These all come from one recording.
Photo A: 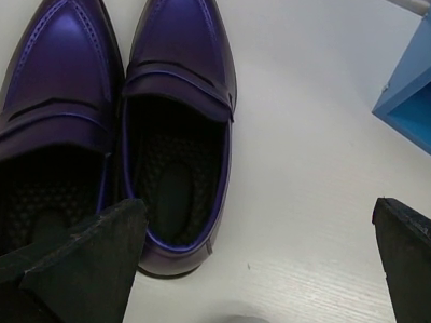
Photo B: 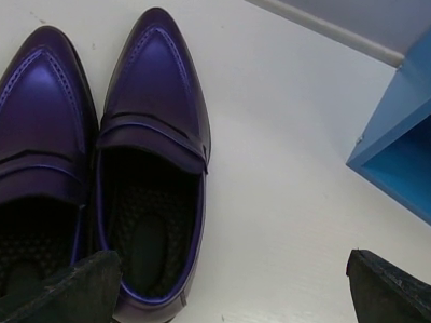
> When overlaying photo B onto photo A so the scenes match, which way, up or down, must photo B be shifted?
up
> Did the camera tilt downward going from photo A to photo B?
no
